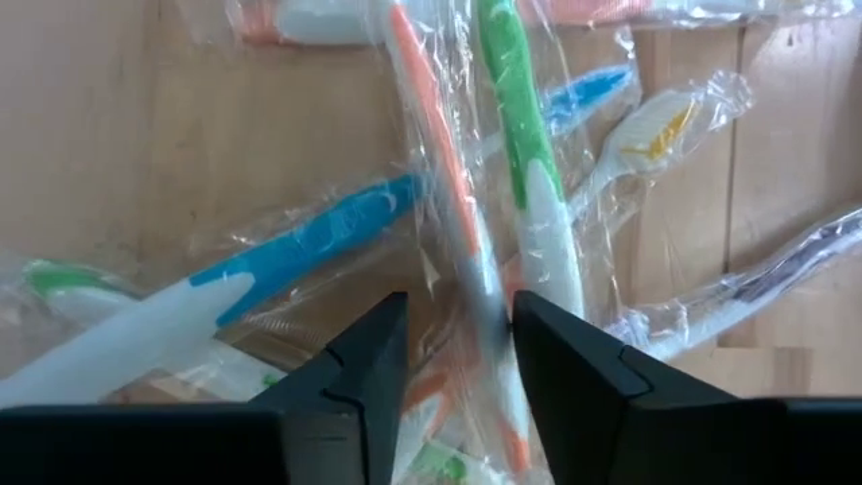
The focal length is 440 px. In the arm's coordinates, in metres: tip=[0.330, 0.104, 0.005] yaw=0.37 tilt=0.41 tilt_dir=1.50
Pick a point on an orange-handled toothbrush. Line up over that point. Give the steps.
Orange-handled toothbrush: at (484, 275)
Spot straight below the gripper: (471, 312)
Error right in the picture ~ 0.003 m
Error up in the picture ~ 0.010 m
Picture right, in the arm's axes = (cos(yaw), sin(yaw)) = (cos(0.37), sin(0.37)) = (0.932, 0.362)
Picture up, in the arm's axes = (-sin(yaw), cos(yaw)) = (-0.362, 0.932)
Move = error right * picture right + error up * picture up = 0.003 * (0.932, 0.362) + 0.010 * (-0.362, 0.932) = (-0.001, 0.010) m
New position = tip + move = (0.330, 0.104) + (-0.001, 0.010) = (0.329, 0.114) m
Distance to move = sqrt((-0.001)**2 + 0.010**2) = 0.010 m
Lined up already (within 0.02 m)? 0.010 < 0.02, so yes
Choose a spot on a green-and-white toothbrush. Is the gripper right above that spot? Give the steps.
Green-and-white toothbrush: at (525, 162)
Spot straight below the gripper: (471, 312)
Error right in the picture ~ 0.014 m
Error up in the picture ~ 0.038 m
Picture right, in the arm's axes = (cos(yaw), sin(yaw)) = (cos(0.37), sin(0.37)) = (0.932, 0.362)
Picture up, in the arm's axes = (-sin(yaw), cos(yaw)) = (-0.362, 0.932)
Move = error right * picture right + error up * picture up = 0.014 * (0.932, 0.362) + 0.038 * (-0.362, 0.932) = (-0.001, 0.040) m
New position = tip + move = (0.330, 0.104) + (-0.001, 0.040) = (0.329, 0.144) m
Distance to move = sqrt((-0.001)**2 + 0.040**2) = 0.040 m
Lined up (within 0.02 m)? 0.040 >= 0.02, so no
